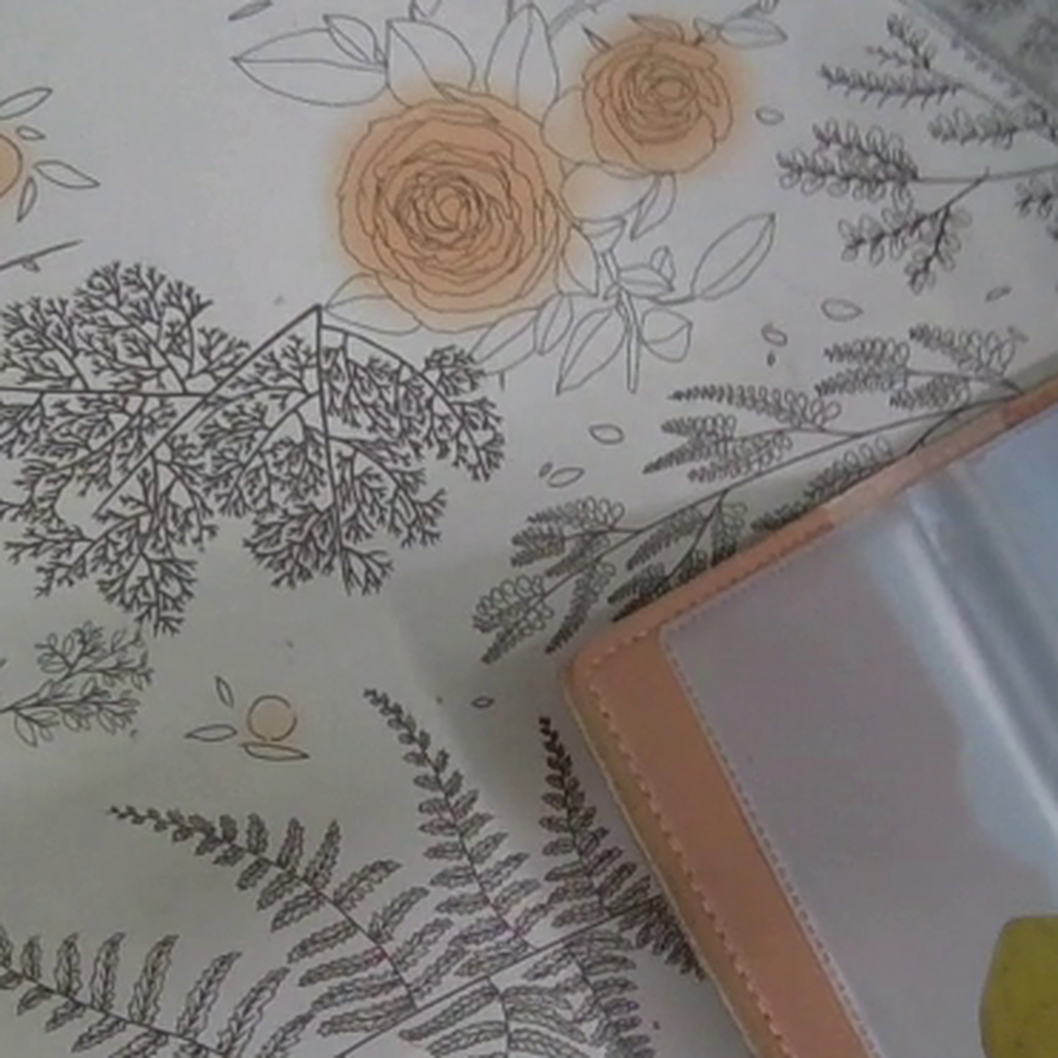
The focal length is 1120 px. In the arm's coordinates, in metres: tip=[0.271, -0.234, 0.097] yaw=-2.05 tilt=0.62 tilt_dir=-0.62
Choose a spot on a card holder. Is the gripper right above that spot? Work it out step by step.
Card holder: pixel (1005, 688)
Spot straight below the gripper: (375, 883)
Gap right in the picture: about 0.100 m
Gap up in the picture: about 0.029 m
Picture right, in the arm's axes = (cos(yaw), sin(yaw)) = (cos(-2.05), sin(-2.05)) = (-0.461, -0.887)
Picture up, in the arm's axes = (-sin(yaw), cos(yaw)) = (0.887, -0.461)
Move = gap right * picture right + gap up * picture up = 0.100 * (-0.461, -0.887) + 0.029 * (0.887, -0.461) = (-0.020, -0.102) m
Target = tip + move = (0.271, -0.234) + (-0.020, -0.102) = (0.251, -0.336) m
Length of the move = sqrt((-0.020)^2 + (-0.102)^2) = 0.104 m
Lined up (within 0.02 m)? 0.104 >= 0.02, so no
